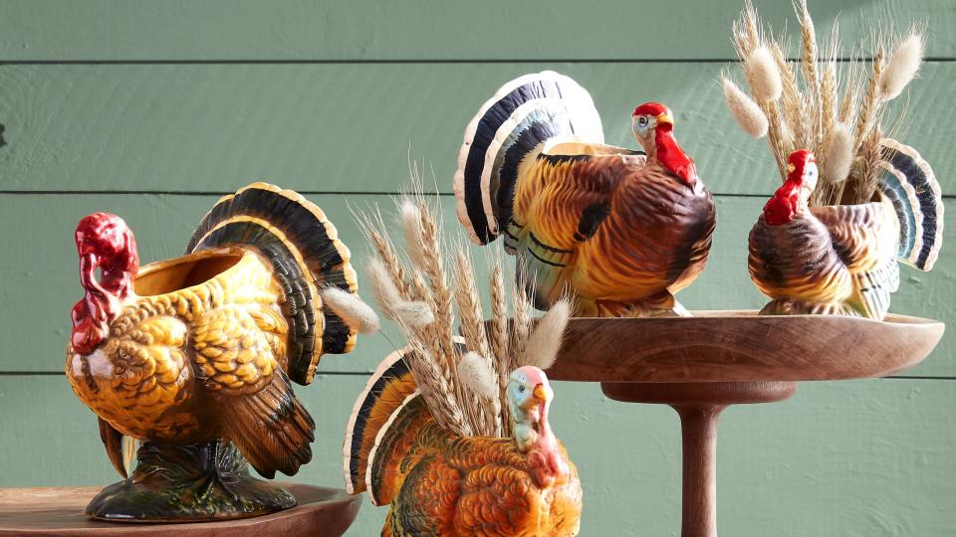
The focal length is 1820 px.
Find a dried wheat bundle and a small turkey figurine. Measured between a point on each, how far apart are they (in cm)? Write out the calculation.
Dried wheat bundle: pixel (438, 308), depth ≈ 126.3 cm
Small turkey figurine: pixel (206, 353), depth ≈ 124.5 cm
Difference across the image ≈ 16.2 cm
Depth difference = 126.3 - 124.5 = 1.8 cm
Straight-line distance = √(difference across the image² + depth difference²) = √(16.2² + 1.8²) = 16.3 cm
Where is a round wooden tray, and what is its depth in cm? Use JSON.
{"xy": [742, 346], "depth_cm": 118.5}
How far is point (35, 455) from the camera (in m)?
1.767
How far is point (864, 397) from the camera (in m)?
1.743
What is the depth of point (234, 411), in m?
1.268
